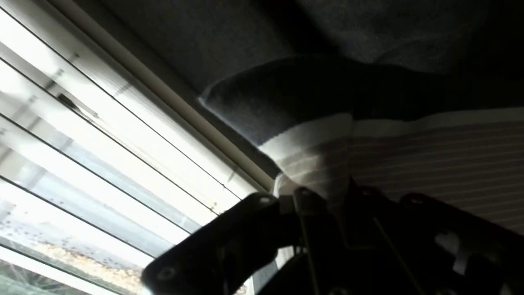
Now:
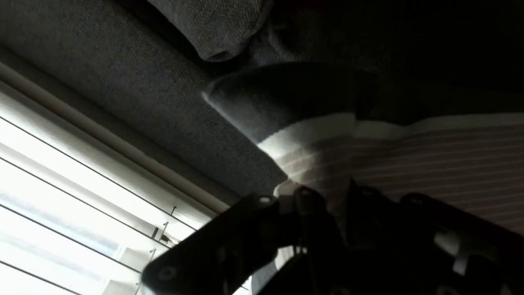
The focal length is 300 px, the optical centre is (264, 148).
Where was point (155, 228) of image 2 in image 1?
[53, 81]
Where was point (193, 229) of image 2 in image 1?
[103, 91]
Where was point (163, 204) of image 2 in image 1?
[63, 47]
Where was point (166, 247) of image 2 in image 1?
[67, 108]
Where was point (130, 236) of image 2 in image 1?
[19, 86]
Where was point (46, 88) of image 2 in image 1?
out of view
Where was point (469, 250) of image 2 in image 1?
on the gripper
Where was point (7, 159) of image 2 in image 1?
out of view
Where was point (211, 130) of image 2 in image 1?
out of view
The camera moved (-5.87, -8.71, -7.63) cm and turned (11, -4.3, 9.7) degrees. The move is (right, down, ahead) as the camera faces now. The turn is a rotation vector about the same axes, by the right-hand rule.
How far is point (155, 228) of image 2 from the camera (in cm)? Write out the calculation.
Match in image 1: (53, 81)
Lens distortion: small
Without the rotation = (53, 81) rotated by (-11, 4.3, -9.7) degrees = (84, 173)
Shift in x = 84 - 155 = -71 px
Pixels from centre = 84 - 264 = -180 px
Depth = (focal length * move right - pixels from centre * move ahead) / shift = (300 * (-5.87) - (-180) * (-7.63)) / (-71) = (-1761 - 1373.4) / (-71) = -3134.4 / (-71) = 44.1 cm
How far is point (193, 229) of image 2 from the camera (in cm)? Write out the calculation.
Match in image 1: (103, 91)
Lens distortion: small
Without the rotation = (103, 91) rotated by (-11, 4.3, -9.7) degrees = (130, 175)
Shift in x = 130 - 193 = -63 px
Pixels from centre = 130 - 264 = -134 px
Depth = (focal length * move right - pixels from centre * move ahead) / shift = (300 * (-5.87) - (-134) * (-7.63)) / (-63) = (-1761 - 1022.42) / (-63) = -2783.42 / (-63) = 44.2 cm
